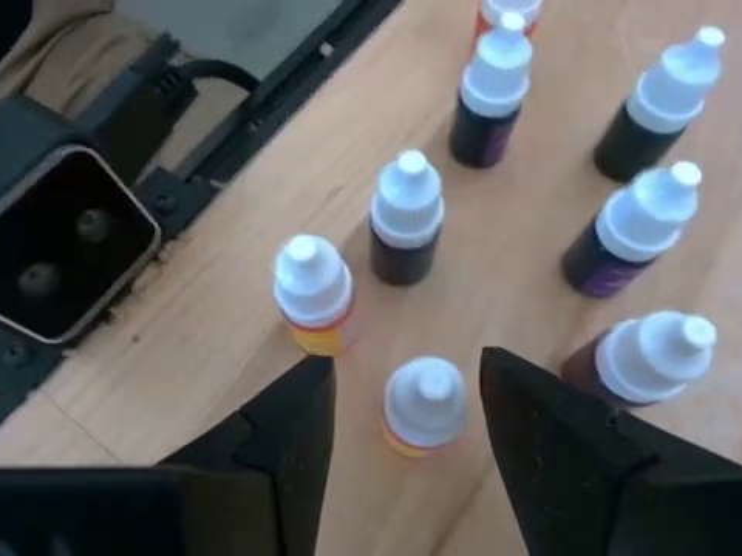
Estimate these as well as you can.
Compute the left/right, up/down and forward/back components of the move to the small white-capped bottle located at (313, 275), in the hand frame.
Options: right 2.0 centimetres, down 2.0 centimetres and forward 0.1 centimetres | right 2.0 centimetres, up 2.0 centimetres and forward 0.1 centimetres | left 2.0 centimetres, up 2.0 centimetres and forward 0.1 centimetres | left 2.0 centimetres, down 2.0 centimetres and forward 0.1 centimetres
left 2.0 centimetres, up 2.0 centimetres and forward 0.1 centimetres
